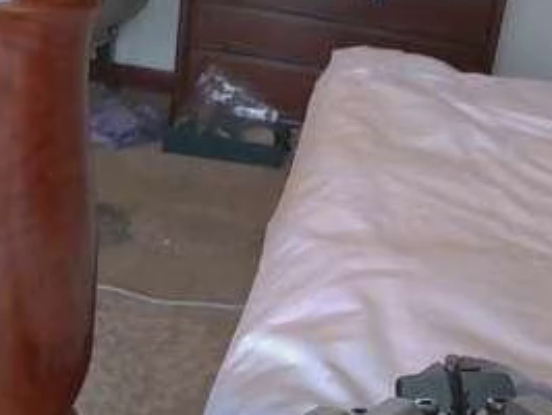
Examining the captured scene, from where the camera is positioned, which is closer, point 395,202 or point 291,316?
point 291,316

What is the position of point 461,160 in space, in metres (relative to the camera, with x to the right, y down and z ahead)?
(0.230, -0.058, 0.989)

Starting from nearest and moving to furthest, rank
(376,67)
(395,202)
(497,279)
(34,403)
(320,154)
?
(34,403) → (497,279) → (395,202) → (320,154) → (376,67)

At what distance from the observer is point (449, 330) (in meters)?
0.568

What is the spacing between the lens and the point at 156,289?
1949mm

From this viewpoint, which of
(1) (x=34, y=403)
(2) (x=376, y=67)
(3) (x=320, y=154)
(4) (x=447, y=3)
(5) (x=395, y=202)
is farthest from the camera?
(4) (x=447, y=3)

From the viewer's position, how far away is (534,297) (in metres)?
0.619

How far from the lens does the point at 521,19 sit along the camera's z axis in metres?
3.371

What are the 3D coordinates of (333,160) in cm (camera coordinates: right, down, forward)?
(6.7, -5.3, 92.9)

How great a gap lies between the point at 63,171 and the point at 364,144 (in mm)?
541

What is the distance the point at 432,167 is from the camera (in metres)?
0.937

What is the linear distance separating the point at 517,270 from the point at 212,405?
0.943 feet

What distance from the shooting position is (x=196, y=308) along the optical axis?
1886 millimetres

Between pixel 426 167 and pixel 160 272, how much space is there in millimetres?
1201

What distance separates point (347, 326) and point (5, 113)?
256 millimetres

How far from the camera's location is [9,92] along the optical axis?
1.571ft

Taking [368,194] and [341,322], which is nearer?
[341,322]

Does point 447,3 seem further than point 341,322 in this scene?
Yes

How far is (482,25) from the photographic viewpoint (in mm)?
2924

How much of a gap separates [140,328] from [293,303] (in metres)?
1.206

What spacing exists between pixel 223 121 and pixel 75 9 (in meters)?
2.558

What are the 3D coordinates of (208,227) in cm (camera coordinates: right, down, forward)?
(-17.8, 5.4, 232.1)

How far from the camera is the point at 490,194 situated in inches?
34.32
